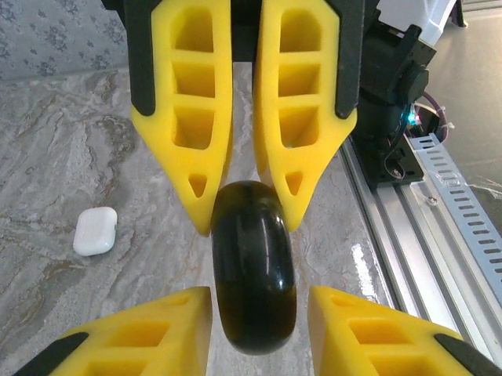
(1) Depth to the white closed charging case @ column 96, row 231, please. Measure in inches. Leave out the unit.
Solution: 13.7
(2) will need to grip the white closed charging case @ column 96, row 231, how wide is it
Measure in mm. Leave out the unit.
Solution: 44
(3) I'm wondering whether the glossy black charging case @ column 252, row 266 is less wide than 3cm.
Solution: yes
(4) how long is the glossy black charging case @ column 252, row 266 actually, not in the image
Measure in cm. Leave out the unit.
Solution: 4.4
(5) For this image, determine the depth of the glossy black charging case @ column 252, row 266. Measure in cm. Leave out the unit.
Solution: 6.9
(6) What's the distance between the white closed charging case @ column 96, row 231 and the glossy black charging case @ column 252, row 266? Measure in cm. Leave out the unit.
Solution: 33.4
